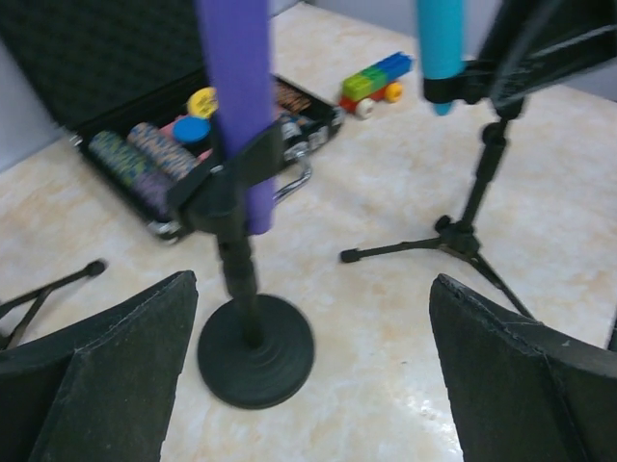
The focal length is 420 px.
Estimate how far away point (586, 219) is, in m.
0.494
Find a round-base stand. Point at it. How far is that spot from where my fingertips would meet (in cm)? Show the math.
Where the fingertips would meet: pixel (308, 285), depth ≈ 14.9 cm
Round-base stand: pixel (254, 377), depth ≈ 36.2 cm
Ahead = object depth - fingertip depth = 36.2 - 14.9 = 21.3 cm
Right of the fingertips ≈ -4.7 cm
Down from the fingertips ≈ 10.8 cm
Distance = √(ahead² + right² + down²) = √(21.3² + (-4.7)² + 10.8²) = 24.3 cm
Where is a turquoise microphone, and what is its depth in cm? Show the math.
Location: (436, 38)
Opposite edges: (418, 39), (462, 39)
Span in the image = 462 - 418 = 44 px
True span ≈ 2.8 cm
Depth = focal length · true span / span in the image = 420 · 2.8 / 44 = 26.7 cm
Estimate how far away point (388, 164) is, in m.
0.558
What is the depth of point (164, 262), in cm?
45.7
